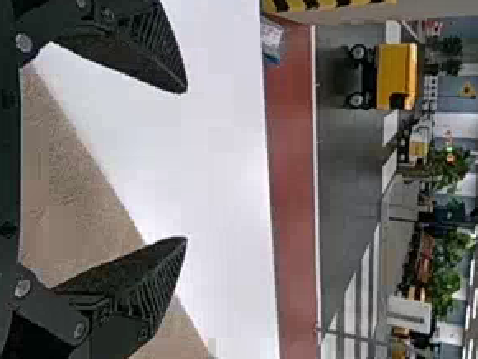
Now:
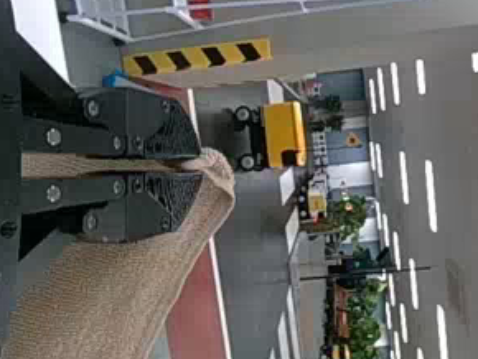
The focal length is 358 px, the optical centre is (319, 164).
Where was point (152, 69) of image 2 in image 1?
[285, 7]
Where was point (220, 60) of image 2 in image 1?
[346, 0]
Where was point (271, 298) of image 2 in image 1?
[360, 230]
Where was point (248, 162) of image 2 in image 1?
[356, 100]
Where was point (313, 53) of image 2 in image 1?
out of view
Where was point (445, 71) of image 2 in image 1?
out of view
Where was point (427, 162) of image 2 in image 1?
out of view
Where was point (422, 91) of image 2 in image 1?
out of view
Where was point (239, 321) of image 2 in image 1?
[330, 243]
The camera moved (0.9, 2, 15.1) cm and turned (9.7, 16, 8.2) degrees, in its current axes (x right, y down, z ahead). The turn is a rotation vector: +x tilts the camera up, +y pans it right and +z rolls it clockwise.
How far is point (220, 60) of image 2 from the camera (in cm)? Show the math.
Same point in image 1: (346, 0)
Lens distortion: small
Without the rotation = (346, 0) rotated by (-9.7, -16, -8.2) degrees = (228, 71)
Disparity in y = 71 - 60 = 11 px
Pixels from centre = 71 - 164 = -93 px
Depth = (focal length * move down - pixels from centre * move ahead) / disparity = (358 * 2 - (-93) * 15.1) / 11 = (716 - (-1404.3)) / 11 = 2120.3 / 11 = 192.8 cm
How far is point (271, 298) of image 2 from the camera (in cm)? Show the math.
Same point in image 1: (360, 230)
Lens distortion: small
Without the rotation = (360, 230) rotated by (-9.7, -16, -8.2) degrees = (273, 296)
Disparity in x = 273 - 271 = 2 px, too small to triangulate
Estimated depth ~ 484.4 cm
